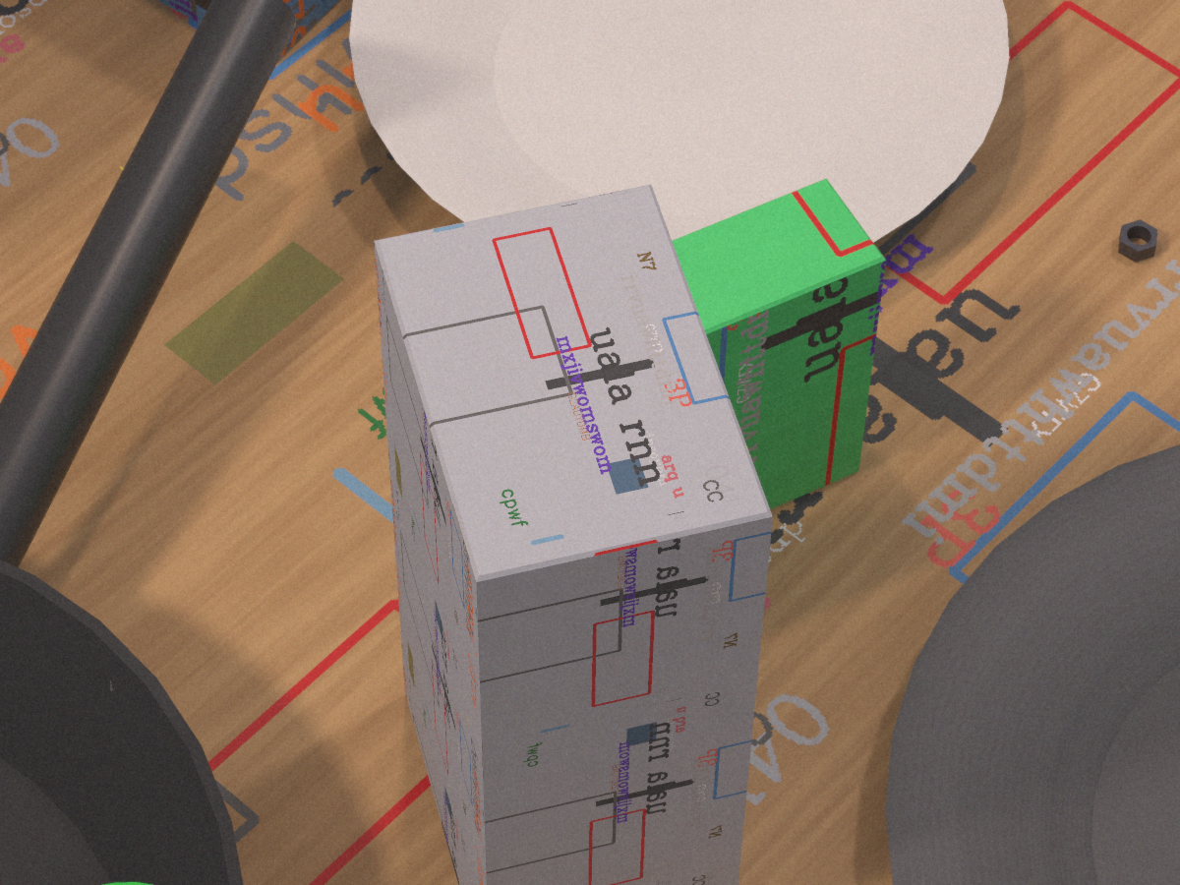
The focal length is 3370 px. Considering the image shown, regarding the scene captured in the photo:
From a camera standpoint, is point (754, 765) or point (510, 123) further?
point (510, 123)

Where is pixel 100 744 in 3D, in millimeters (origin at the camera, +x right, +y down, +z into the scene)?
(-114, 71, 786)

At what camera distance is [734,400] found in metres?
0.807

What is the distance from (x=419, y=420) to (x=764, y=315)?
140 millimetres

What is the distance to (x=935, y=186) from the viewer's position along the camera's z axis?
889 millimetres

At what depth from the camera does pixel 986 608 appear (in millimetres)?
823

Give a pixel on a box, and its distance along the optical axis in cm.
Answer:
(571, 547), 63.7 cm

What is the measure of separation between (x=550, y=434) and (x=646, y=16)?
0.321 meters

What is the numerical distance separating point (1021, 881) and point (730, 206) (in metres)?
0.217

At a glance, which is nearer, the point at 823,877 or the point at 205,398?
the point at 823,877

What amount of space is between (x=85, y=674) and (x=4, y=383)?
0.121 meters

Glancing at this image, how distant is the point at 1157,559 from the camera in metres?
0.836

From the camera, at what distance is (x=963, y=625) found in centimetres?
81.9

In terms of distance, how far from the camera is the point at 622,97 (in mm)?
932

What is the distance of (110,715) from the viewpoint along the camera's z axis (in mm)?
782

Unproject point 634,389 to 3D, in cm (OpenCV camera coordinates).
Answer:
(0.9, -1.0, 65.9)

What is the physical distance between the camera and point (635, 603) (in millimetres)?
654

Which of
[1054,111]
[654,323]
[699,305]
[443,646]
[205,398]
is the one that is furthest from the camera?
[1054,111]
